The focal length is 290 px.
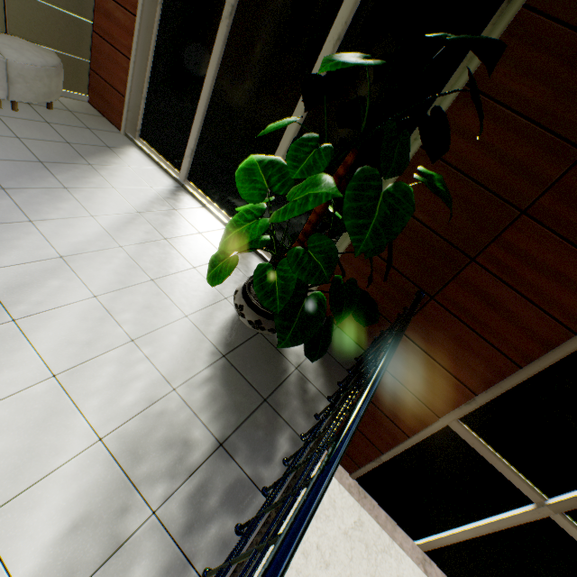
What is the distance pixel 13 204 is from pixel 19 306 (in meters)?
1.22

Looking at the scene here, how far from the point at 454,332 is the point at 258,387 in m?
1.98

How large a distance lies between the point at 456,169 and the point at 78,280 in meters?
3.26

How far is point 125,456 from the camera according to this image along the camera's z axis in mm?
1646

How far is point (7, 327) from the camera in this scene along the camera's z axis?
1839 mm

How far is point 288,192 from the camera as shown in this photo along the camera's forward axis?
1757 mm

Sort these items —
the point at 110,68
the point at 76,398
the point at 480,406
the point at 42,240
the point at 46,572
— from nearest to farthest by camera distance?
the point at 46,572 < the point at 76,398 < the point at 42,240 < the point at 480,406 < the point at 110,68

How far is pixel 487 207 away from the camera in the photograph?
242cm

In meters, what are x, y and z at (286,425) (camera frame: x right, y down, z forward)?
(-0.02, 1.07, 2.25)

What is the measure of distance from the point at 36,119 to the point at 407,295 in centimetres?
508

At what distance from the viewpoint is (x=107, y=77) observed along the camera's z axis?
173 inches

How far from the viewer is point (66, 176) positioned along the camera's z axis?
10.5 ft

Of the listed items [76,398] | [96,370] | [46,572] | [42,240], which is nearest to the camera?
[46,572]

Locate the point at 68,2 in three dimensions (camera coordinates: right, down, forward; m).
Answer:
(-2.99, -3.88, 3.91)

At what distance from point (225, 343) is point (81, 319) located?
3.56 feet

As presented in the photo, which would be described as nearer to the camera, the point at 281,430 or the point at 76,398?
the point at 76,398

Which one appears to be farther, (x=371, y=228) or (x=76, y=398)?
(x=76, y=398)

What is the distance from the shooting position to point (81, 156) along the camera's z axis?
360 cm

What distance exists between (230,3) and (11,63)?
260 cm

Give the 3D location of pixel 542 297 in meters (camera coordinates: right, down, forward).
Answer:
(2.11, 0.08, 2.40)

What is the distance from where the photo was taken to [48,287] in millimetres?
2160

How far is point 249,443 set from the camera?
2025mm

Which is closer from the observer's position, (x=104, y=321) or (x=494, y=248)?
(x=104, y=321)
